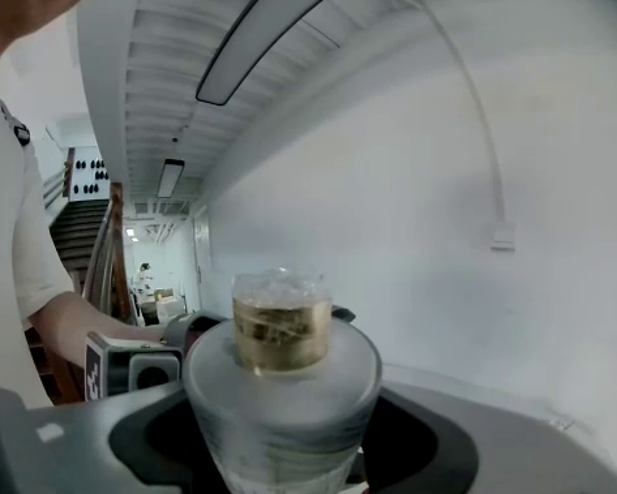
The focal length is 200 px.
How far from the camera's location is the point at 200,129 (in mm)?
1768

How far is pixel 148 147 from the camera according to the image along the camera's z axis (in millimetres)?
1792

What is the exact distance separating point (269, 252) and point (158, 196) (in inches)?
93.32

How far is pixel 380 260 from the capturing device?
92.1 cm

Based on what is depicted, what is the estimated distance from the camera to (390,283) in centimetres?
88.0

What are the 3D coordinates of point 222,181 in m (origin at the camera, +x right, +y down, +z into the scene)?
(-1.083, -0.868, 2.383)

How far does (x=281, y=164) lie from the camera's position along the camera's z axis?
1479 mm

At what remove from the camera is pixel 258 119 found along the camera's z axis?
172.2 centimetres

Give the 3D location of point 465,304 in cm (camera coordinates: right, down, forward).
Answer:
(60.9, 19.7, 64.4)

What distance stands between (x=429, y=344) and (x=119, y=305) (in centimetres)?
304.0

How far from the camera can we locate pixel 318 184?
1.207 meters

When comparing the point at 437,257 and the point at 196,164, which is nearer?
the point at 437,257

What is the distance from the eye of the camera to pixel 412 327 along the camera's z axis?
0.785 m

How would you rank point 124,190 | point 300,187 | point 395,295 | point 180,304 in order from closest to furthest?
point 395,295
point 300,187
point 124,190
point 180,304

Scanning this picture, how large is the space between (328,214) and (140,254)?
6951 mm

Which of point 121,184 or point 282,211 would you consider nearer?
point 282,211

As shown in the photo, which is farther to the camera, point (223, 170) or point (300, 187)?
point (223, 170)

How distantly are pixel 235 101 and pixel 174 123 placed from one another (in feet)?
2.201

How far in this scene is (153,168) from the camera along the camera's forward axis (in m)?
2.268

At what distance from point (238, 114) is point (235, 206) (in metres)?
0.939

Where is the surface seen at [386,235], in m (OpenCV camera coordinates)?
(0.362, -0.059, 0.903)

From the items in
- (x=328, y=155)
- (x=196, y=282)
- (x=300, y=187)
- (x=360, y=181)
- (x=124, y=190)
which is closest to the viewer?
(x=360, y=181)

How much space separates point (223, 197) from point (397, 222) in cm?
214.0
